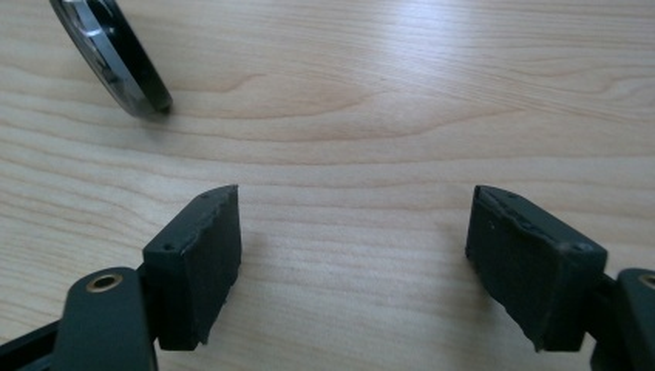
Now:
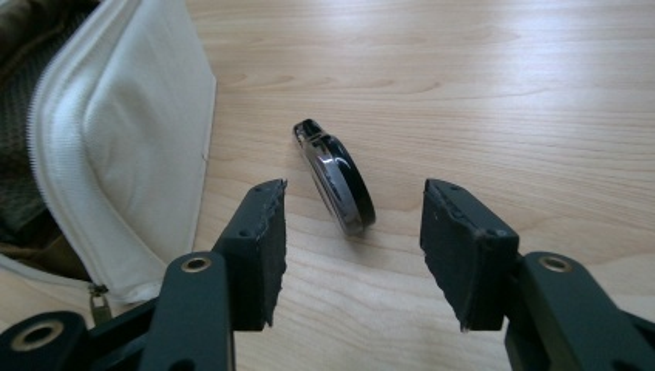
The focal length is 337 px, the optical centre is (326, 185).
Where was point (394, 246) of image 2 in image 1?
[202, 131]
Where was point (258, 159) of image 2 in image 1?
[33, 38]
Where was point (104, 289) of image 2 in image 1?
out of view
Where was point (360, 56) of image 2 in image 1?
out of view
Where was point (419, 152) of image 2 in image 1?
[247, 29]
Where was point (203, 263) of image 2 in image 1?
on the gripper
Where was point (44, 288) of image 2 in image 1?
out of view
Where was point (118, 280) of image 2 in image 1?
out of view
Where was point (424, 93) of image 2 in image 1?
out of view
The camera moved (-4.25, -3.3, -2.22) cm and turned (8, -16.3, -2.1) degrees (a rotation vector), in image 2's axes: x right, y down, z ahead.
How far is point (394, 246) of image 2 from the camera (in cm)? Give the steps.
Match in image 1: (202, 131)
Lens distortion: small
Without the rotation = (202, 131) rotated by (-8, 16.3, 2.1) degrees = (305, 178)
Parallax in x = 305 - 394 = -89 px
Pixels from centre = 305 - 326 = -21 px
Depth = (focal length · move right - pixels from centre · move ahead) / parallax = (337 · (-4.25) - (-21) · (-2.22)) / (-89) = (-1432.25 - 46.62) / (-89) = -1478.87 / (-89) = 16.6 cm
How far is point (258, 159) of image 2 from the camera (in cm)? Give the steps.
Match in image 1: (33, 38)
Lens distortion: small
Without the rotation = (33, 38) rotated by (-8, 16.3, 2.1) degrees = (183, 103)
Parallax in x = 183 - 258 = -75 px
Pixels from centre = 183 - 326 = -143 px
Depth = (focal length · move right - pixels from centre · move ahead) / parallax = (337 · (-4.25) - (-143) · (-2.22)) / (-75) = (-1432.25 - 317.46) / (-75) = -1749.71 / (-75) = 23.3 cm
